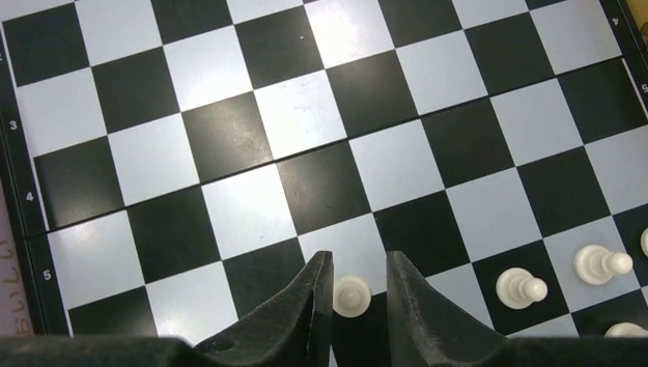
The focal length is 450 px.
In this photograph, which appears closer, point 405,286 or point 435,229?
point 405,286

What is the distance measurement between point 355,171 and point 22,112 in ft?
0.464

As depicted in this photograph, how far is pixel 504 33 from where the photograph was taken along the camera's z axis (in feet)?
0.638

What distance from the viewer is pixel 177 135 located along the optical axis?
0.193m

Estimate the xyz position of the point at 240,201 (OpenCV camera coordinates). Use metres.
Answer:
(-0.034, 0.008, 0.186)

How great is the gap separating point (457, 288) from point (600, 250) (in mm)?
58

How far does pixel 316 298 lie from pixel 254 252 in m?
0.084

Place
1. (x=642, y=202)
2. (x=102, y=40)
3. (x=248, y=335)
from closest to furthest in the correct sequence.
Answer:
(x=248, y=335)
(x=642, y=202)
(x=102, y=40)

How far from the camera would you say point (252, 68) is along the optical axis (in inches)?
7.77

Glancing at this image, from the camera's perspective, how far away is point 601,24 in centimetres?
19.3

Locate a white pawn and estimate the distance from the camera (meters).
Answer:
[351,295], 0.174 meters

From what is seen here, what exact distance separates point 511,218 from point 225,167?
0.119 m

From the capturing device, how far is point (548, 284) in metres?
0.171

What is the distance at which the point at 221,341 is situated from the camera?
76mm

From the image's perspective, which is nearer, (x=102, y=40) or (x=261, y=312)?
(x=261, y=312)

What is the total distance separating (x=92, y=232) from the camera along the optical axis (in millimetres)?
187

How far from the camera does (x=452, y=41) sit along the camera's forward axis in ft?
0.640

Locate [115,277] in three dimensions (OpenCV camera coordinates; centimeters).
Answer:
(-8.2, 3.7, 18.3)
